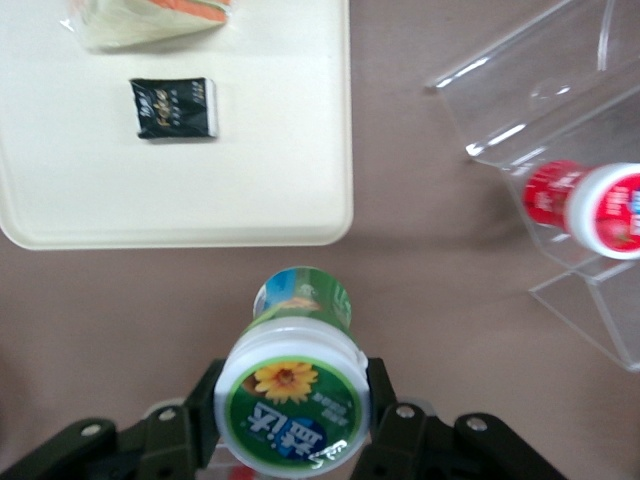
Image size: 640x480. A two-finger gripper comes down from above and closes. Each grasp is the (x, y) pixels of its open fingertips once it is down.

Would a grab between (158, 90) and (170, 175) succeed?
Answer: No

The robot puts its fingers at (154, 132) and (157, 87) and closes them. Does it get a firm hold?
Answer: No

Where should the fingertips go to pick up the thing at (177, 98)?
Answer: [[176, 71], [183, 149]]

